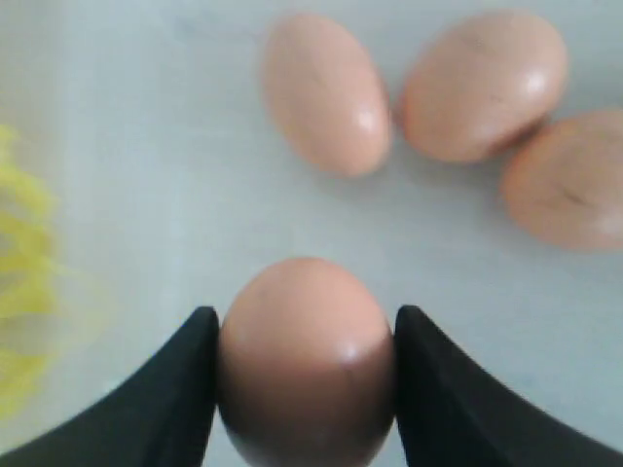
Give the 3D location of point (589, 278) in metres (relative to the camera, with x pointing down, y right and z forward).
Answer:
(0.024, 0.101, 0.175)

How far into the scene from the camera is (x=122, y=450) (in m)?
0.06

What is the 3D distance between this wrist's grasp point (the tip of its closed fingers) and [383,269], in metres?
0.07

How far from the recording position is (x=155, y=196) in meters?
0.21

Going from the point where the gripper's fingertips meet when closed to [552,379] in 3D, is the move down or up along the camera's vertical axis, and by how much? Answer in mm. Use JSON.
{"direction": "down", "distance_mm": 28}

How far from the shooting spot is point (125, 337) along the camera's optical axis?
0.661 ft

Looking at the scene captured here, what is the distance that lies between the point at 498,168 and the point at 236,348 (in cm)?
13.1

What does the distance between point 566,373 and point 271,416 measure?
0.13m

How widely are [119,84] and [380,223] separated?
130 millimetres

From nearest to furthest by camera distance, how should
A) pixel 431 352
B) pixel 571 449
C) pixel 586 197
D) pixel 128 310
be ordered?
pixel 571 449 < pixel 431 352 < pixel 586 197 < pixel 128 310

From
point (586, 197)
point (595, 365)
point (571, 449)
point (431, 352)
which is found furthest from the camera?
point (595, 365)

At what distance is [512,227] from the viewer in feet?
0.59

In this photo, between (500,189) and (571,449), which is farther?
(500,189)

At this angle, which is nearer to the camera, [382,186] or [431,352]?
[431,352]

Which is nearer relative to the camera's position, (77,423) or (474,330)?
(77,423)

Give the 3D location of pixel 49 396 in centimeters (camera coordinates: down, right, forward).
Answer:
(7.6, -10.8, 20.1)

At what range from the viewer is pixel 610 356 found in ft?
0.56

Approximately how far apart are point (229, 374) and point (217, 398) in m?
0.01

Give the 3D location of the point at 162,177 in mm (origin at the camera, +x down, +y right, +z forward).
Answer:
(-15, -64, 209)

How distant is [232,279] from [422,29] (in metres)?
0.13

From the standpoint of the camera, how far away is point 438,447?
88 millimetres

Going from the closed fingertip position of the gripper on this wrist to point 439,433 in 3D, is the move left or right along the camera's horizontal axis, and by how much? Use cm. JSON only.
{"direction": "right", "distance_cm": 2.4}

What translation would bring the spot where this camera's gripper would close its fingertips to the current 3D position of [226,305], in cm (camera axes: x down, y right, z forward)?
(0.6, -3.4, 7.7)

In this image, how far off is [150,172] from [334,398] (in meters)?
0.14

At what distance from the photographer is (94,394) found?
0.652 ft

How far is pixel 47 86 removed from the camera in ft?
0.72

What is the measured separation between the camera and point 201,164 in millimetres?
207
